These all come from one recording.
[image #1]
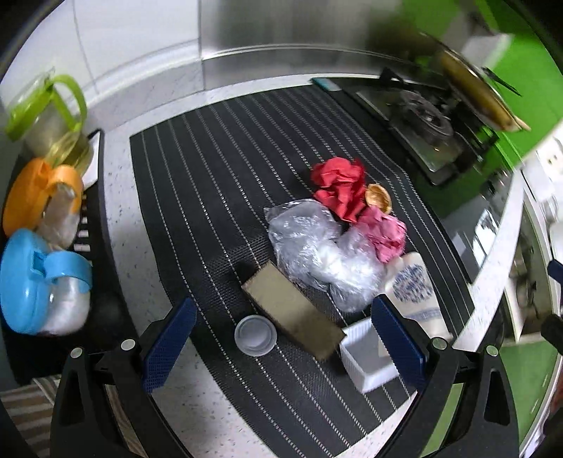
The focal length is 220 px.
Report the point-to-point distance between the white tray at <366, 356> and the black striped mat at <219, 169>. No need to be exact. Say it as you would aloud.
Twenty-one centimetres
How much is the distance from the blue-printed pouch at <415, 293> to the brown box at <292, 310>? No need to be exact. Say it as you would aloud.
Ten centimetres
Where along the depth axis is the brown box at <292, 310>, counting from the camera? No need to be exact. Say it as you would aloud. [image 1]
Twelve centimetres
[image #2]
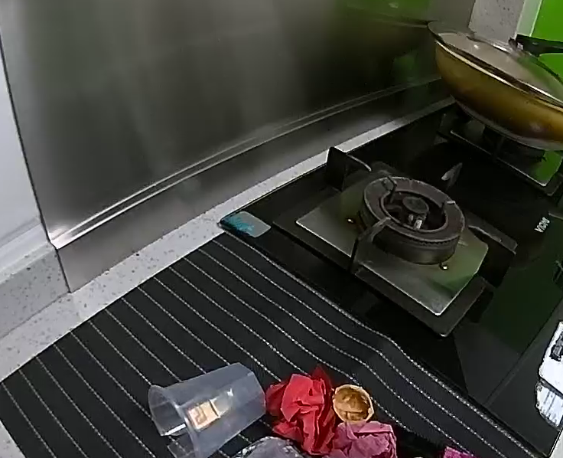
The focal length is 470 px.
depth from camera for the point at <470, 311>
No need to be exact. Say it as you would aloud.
Forty-five centimetres
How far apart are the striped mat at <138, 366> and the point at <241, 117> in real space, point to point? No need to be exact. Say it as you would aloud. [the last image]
Thirty centimetres
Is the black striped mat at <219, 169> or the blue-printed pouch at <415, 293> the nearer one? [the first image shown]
The blue-printed pouch
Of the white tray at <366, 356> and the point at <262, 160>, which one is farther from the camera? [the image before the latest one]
The point at <262, 160>
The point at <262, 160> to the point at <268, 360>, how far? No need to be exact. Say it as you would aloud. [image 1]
Nineteen centimetres
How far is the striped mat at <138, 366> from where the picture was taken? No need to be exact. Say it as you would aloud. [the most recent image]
Thirty-seven centimetres
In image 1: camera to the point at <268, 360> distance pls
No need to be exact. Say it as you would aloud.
Fifteen centimetres
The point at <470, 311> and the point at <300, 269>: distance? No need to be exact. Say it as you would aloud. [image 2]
Eighteen centimetres
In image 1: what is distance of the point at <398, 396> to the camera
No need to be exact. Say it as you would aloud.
Fifteen centimetres
